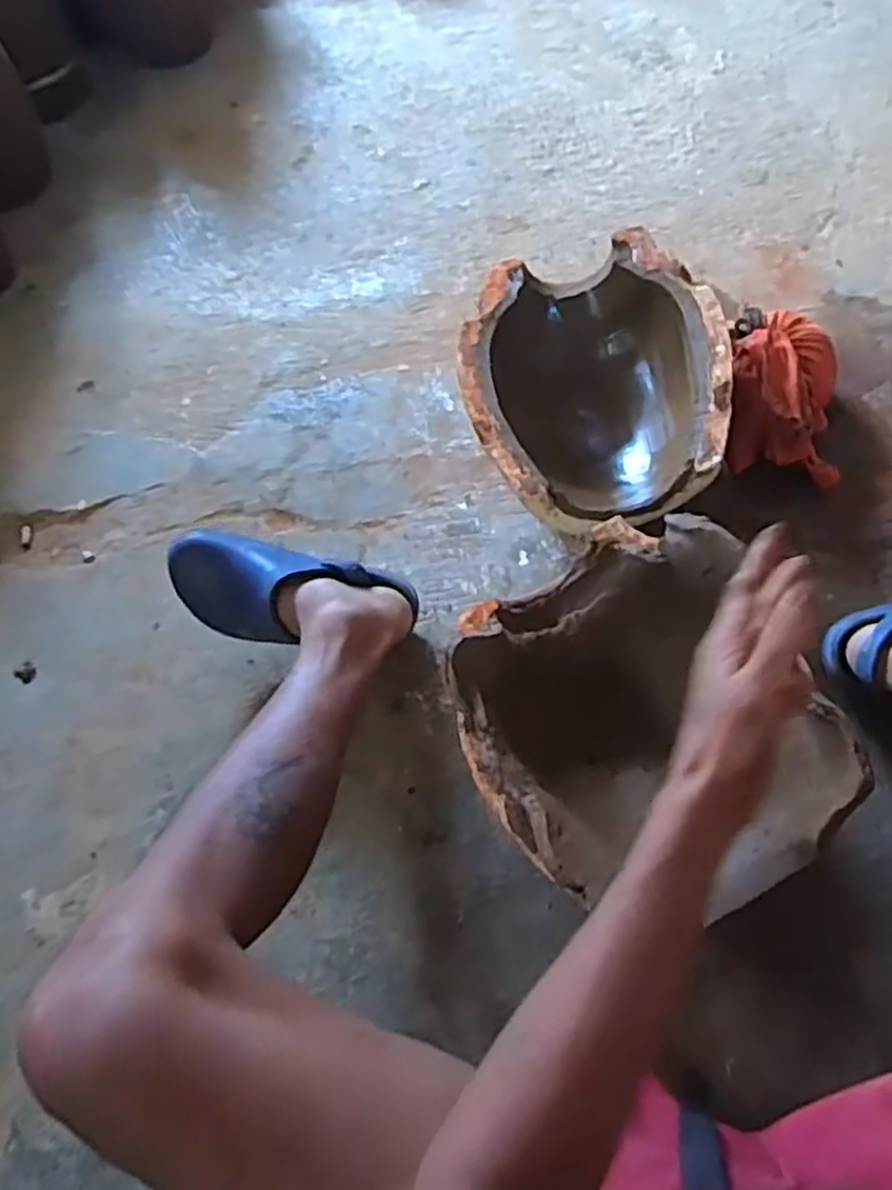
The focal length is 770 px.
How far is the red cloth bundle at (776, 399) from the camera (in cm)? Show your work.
Edge pixels: (791, 310), (782, 466)
Real span ≈ 18.9 cm
Span in pixels = sqrt((791 - 782)^2 + (466 - 310)^2) = 156 px
Depth = focal length * real span / span in pixels = 770 * 18.9 / 156 = 93.3 cm
